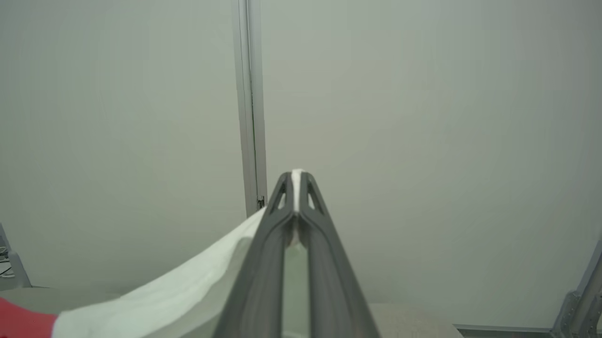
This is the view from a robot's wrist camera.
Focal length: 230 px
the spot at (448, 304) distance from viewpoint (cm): 73.9
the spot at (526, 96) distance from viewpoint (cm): 56.6
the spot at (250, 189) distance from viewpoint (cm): 69.5
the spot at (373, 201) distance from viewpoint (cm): 67.2
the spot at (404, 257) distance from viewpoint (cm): 71.0
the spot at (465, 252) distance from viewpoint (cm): 68.8
